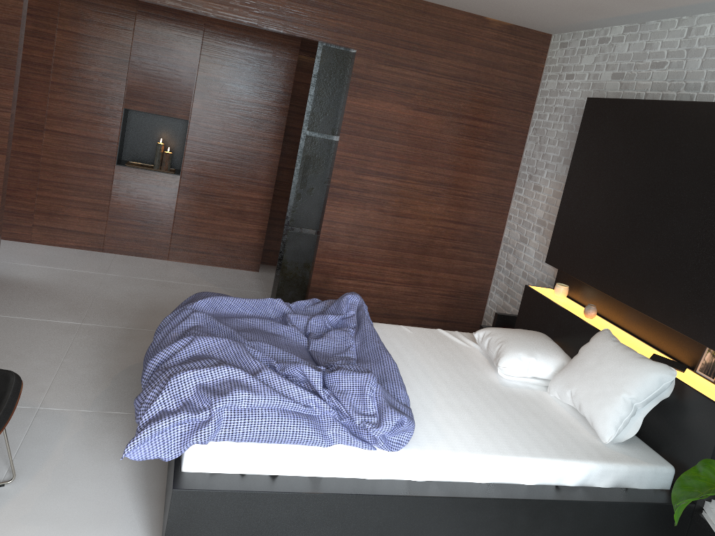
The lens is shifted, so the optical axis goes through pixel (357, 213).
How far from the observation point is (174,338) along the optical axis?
278cm

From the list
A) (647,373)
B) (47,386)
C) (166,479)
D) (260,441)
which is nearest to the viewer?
(260,441)

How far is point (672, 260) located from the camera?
308 cm

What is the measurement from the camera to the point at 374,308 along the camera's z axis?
16.1ft

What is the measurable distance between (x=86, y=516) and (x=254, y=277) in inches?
136

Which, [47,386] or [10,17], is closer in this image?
[47,386]

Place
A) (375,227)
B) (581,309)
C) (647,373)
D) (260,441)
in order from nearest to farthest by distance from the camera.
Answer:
(260,441), (647,373), (581,309), (375,227)

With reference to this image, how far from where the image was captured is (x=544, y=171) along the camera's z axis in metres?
4.63

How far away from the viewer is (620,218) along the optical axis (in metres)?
3.48

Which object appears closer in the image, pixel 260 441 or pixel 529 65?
pixel 260 441

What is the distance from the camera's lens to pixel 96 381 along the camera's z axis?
327cm

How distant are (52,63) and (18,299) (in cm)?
210

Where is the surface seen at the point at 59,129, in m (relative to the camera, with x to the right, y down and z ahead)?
(-2.53, -0.71, 5.23)

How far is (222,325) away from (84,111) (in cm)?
326

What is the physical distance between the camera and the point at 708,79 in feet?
10.7

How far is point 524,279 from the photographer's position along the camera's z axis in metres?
4.66

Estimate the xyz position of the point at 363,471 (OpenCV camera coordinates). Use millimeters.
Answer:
(22, 962, 2294)

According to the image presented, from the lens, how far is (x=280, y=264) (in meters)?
4.76

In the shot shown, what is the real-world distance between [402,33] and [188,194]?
243 centimetres

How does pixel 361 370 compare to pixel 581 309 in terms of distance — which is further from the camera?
pixel 581 309

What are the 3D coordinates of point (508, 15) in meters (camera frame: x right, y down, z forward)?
(1.08, -1.42, 4.42)

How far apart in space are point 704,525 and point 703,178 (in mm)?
1536

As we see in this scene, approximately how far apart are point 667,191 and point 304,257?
2.62 metres
